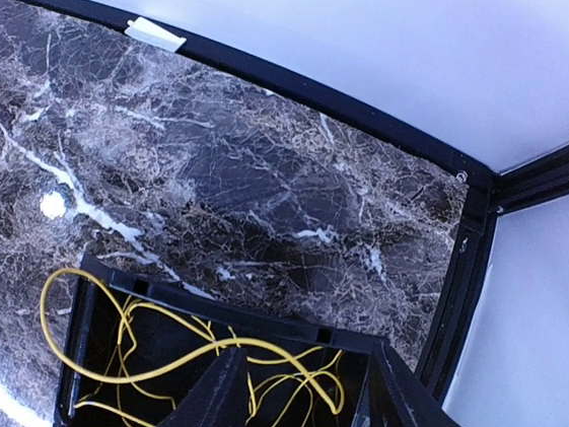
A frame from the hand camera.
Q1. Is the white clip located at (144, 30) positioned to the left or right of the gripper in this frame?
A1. Left.

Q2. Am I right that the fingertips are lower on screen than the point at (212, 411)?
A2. No.

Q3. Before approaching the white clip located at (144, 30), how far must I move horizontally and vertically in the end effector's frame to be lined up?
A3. 15.3 centimetres to the left; 9.8 centimetres up.

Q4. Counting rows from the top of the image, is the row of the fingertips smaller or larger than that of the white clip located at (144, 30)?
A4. Larger.

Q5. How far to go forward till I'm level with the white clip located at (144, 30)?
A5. 25.1 centimetres.

